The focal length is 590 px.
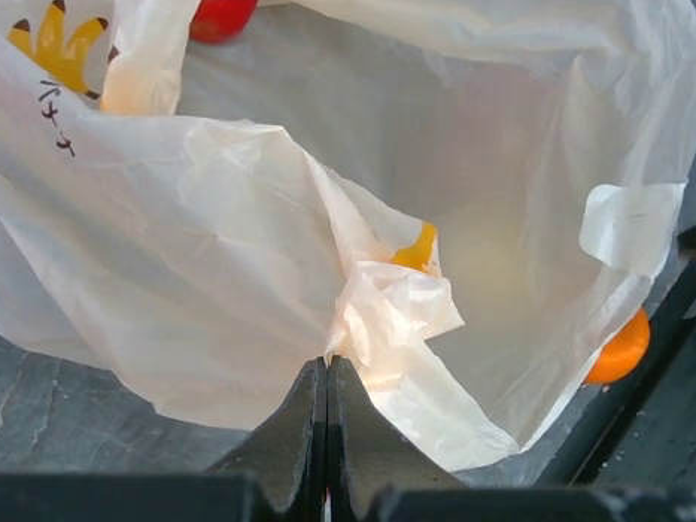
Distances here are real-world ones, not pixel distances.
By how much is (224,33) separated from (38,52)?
0.112m

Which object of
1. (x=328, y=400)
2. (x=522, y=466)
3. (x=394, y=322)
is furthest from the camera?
(x=522, y=466)

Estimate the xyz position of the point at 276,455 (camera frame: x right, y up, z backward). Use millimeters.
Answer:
(-11, -29, -85)

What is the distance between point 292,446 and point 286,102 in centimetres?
34.4

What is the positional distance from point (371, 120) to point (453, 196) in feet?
0.271

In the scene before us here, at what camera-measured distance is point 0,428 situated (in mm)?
306

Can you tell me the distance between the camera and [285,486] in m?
0.071

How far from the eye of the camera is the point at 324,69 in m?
0.422

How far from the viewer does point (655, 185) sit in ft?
0.772

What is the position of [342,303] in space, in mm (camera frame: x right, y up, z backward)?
(-2, -12, -157)

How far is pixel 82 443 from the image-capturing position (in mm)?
318

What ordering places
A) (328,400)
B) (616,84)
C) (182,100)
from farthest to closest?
(182,100) → (616,84) → (328,400)

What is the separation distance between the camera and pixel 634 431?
1.478 ft

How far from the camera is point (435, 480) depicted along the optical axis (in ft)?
0.251

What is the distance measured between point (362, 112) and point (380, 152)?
3.3 centimetres

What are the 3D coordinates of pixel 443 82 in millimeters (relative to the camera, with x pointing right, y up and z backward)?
(65, 122, -410)

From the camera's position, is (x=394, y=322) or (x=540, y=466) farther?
(x=540, y=466)

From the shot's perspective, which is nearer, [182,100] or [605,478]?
[182,100]

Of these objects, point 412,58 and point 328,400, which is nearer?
point 328,400

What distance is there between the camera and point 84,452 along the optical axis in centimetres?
31.7

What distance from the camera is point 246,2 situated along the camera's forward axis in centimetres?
36.4

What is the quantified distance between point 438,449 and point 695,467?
1.306ft

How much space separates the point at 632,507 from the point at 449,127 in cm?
38.8
